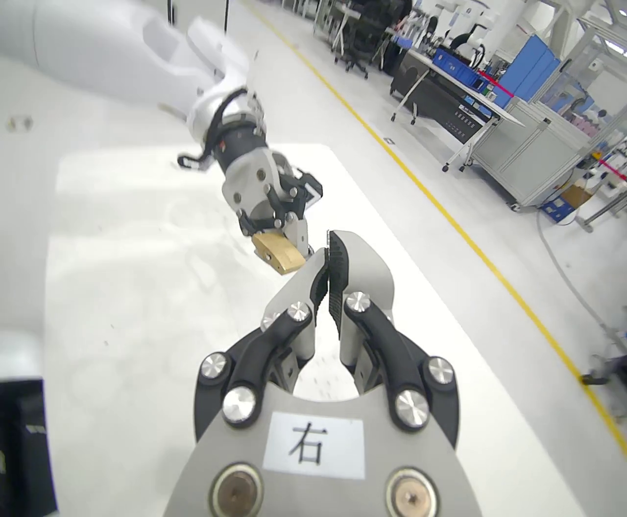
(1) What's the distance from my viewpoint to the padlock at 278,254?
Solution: approx. 0.22m
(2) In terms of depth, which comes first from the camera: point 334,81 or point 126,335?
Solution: point 126,335
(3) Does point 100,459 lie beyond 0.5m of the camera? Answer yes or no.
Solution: no
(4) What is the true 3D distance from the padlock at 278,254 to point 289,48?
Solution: approx. 4.98m
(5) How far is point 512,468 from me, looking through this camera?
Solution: approx. 0.30m
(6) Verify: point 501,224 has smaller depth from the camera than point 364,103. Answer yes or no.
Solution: yes
